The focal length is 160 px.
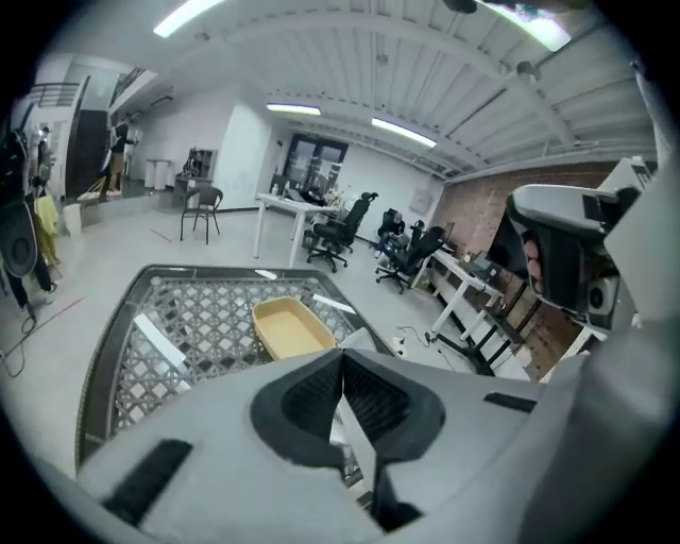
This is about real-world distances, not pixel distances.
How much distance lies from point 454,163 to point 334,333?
450.9cm

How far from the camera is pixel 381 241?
3837mm

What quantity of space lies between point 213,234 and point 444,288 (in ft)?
12.917

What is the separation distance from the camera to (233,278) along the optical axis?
1.390 feet

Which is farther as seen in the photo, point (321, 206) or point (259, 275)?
point (321, 206)

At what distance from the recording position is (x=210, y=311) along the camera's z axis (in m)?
0.305

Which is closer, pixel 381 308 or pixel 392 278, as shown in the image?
pixel 381 308

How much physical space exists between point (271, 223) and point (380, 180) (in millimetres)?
3209

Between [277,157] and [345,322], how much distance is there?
525.4cm

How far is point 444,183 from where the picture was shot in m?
3.647

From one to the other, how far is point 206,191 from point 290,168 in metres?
3.538

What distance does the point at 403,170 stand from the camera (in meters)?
3.956

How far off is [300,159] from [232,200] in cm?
251.3

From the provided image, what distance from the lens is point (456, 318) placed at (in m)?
2.052

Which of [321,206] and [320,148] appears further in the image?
[320,148]

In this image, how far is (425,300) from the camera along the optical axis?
2443 millimetres

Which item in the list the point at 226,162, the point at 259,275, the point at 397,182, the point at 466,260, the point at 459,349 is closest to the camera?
the point at 259,275

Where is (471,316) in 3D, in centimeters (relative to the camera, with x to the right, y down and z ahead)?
(180.6, 64.9, 178.0)

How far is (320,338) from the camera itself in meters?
0.323

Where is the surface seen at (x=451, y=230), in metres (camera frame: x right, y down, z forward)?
(1.924, -0.666, 2.391)

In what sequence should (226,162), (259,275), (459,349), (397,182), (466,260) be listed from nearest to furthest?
(259,275) → (459,349) → (466,260) → (226,162) → (397,182)

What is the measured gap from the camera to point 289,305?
367 millimetres

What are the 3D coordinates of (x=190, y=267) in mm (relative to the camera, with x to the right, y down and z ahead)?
(-445, -5, 381)
